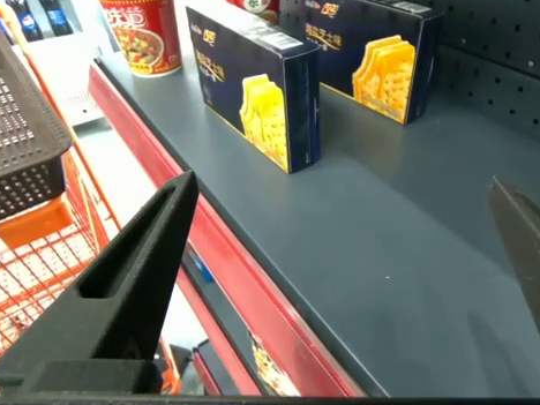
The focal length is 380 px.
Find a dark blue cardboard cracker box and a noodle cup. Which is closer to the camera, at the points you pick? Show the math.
Dark blue cardboard cracker box: pixel (256, 64), depth ≈ 27.8 cm
Noodle cup: pixel (139, 8), depth ≈ 39.8 cm
Depths: 27.8 < 39.8
Closer to the camera: dark blue cardboard cracker box
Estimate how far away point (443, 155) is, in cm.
31.8
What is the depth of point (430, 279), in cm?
23.3
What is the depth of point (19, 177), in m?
0.422
